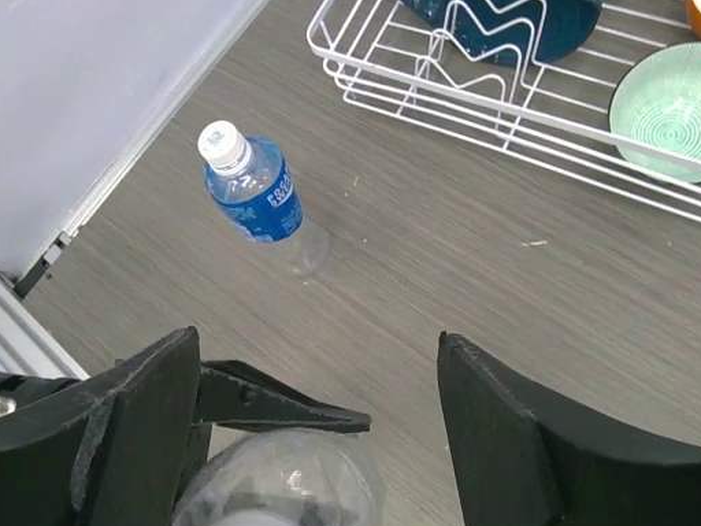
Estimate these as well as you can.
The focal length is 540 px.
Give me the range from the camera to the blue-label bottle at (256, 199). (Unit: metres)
0.383
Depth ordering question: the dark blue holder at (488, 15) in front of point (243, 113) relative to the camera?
yes
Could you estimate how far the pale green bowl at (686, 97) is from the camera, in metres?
0.452
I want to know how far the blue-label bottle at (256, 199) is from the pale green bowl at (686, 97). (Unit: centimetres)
35.9
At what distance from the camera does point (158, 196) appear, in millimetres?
605
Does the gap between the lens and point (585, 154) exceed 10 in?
yes
